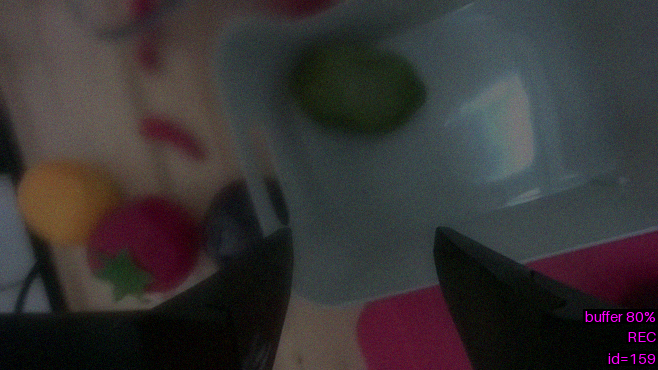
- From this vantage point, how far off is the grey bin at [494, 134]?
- Around 20.0 centimeters
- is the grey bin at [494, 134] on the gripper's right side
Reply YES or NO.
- YES
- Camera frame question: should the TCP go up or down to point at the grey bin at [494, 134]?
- Up
